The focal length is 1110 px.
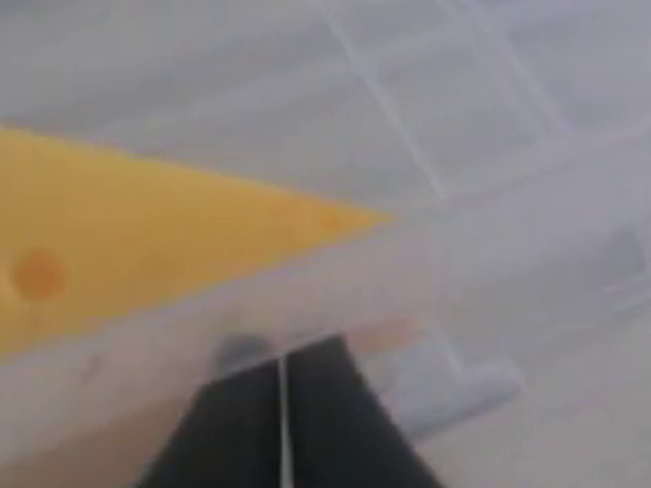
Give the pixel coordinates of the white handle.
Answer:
[466,387]

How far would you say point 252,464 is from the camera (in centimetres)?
9.1

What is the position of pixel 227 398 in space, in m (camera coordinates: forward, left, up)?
(0.100, 0.009, -0.014)

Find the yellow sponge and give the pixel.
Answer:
(102, 251)

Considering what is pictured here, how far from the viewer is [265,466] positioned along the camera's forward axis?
0.094m

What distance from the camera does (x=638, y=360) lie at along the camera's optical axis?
359mm

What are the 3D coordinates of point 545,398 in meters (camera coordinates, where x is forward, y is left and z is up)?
(0.346, -0.066, -0.046)

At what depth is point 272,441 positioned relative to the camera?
0.317 feet

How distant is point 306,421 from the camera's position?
98mm

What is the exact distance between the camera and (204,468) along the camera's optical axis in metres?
0.089

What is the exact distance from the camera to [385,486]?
8.7 centimetres

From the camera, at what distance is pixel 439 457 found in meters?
0.329
